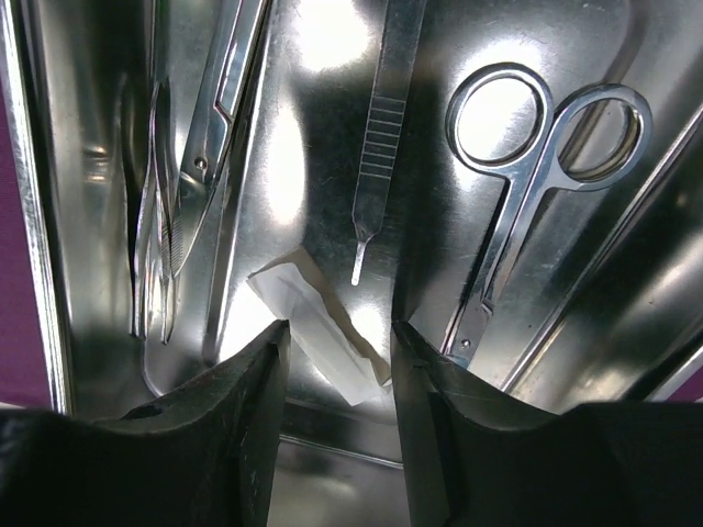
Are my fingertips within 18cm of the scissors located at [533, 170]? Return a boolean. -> true
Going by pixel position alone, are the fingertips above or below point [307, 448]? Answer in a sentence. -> In the photo, the fingertips are above point [307, 448].
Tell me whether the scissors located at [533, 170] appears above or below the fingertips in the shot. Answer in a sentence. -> In the shot, the scissors located at [533, 170] is above the fingertips.
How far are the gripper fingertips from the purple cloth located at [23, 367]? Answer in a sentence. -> Distance from the claw tips to the purple cloth located at [23, 367] is estimated at 14.8cm.
